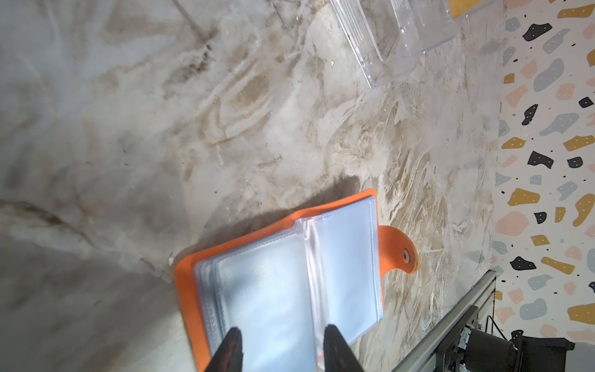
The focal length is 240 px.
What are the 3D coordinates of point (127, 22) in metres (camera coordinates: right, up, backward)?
(-0.065, 0.058, -0.092)

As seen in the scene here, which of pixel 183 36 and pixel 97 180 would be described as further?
pixel 183 36

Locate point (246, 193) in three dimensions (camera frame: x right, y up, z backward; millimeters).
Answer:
(-28, -5, -127)

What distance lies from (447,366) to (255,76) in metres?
0.43

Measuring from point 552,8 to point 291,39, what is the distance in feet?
2.49

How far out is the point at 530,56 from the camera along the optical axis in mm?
606

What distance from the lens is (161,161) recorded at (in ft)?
0.32

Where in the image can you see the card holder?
(285, 288)

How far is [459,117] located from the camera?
1.235ft

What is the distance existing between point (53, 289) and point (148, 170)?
0.162 ft

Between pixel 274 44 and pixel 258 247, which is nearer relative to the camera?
pixel 258 247

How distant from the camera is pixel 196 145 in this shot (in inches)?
4.29

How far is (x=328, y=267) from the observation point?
0.473 feet

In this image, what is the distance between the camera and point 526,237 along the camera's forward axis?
0.59 m

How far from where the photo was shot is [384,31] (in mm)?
222

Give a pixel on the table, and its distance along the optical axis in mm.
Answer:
(132, 130), 92 mm

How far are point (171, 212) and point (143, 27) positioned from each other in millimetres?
70

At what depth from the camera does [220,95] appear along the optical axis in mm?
117

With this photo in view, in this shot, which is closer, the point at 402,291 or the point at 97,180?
the point at 97,180
